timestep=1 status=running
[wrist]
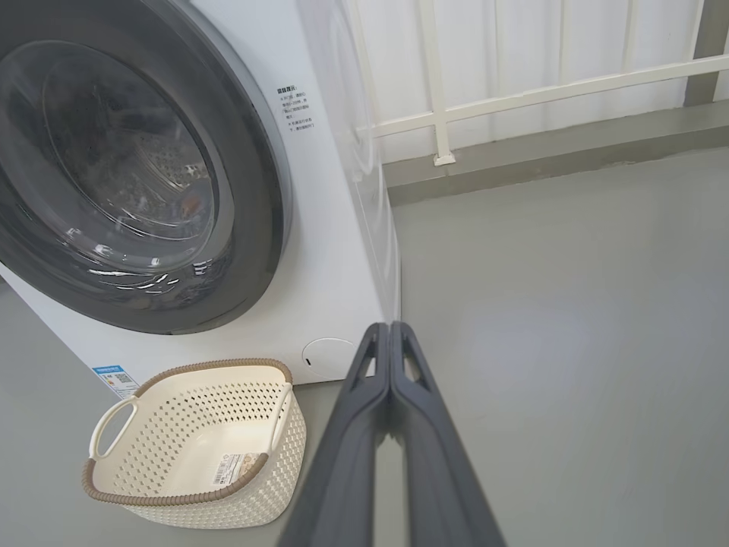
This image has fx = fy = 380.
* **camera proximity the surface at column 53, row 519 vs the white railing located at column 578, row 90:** surface at column 53, row 519
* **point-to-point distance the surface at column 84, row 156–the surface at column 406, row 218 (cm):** 81.0
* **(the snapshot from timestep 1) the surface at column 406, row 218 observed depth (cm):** 111.8
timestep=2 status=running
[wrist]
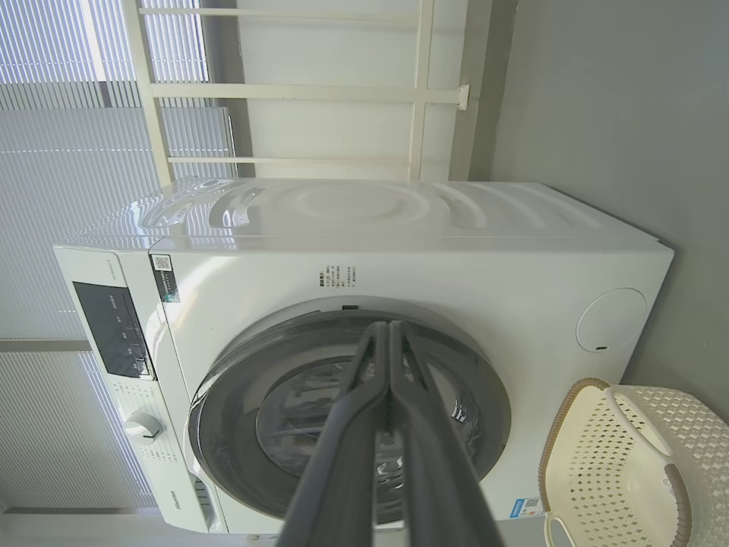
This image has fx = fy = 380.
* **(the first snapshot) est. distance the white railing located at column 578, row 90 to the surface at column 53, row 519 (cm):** 151.4
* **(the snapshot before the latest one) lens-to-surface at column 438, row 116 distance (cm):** 107.5
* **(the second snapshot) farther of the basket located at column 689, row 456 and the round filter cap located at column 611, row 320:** round filter cap
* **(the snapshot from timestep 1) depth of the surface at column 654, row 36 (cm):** 99.5
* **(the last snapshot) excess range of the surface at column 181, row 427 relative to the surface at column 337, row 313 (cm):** 11.5
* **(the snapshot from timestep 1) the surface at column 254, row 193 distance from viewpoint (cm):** 39.7
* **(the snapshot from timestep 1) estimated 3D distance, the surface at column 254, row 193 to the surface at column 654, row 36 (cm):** 126.7
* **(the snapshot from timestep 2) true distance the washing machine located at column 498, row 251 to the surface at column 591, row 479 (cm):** 42.6
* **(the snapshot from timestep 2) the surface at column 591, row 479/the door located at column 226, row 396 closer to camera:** door located at column 226, row 396
